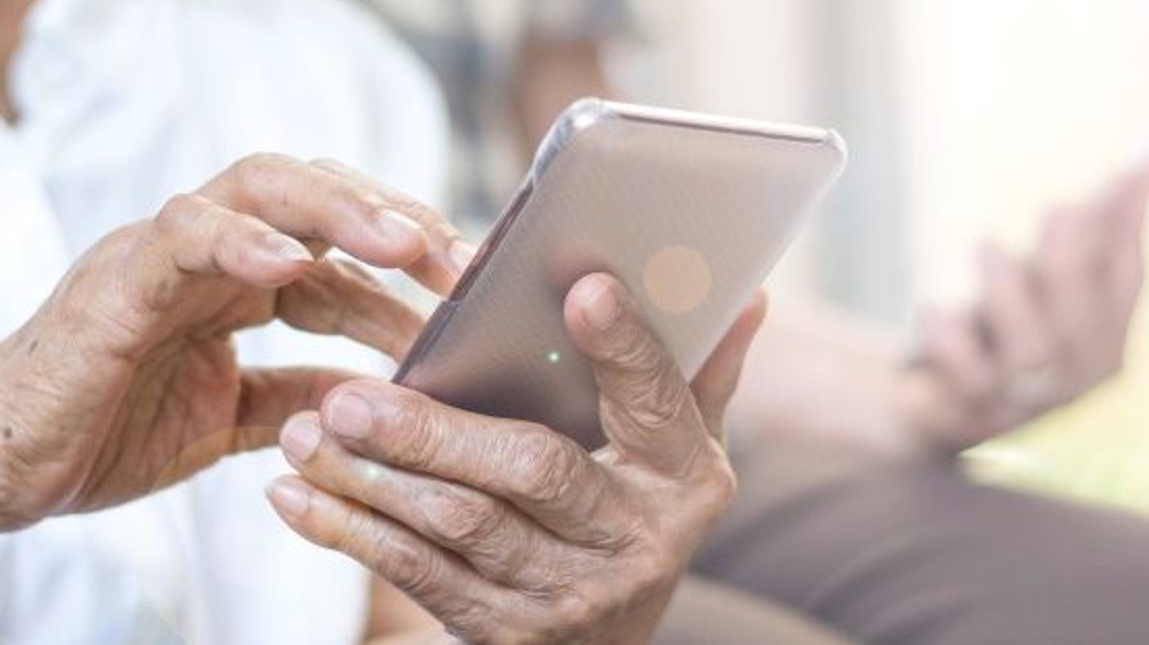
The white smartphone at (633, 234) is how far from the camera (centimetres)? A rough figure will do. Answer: Roughly 75 centimetres.
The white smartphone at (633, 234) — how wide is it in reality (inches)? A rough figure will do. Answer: Best guess: 3 inches.
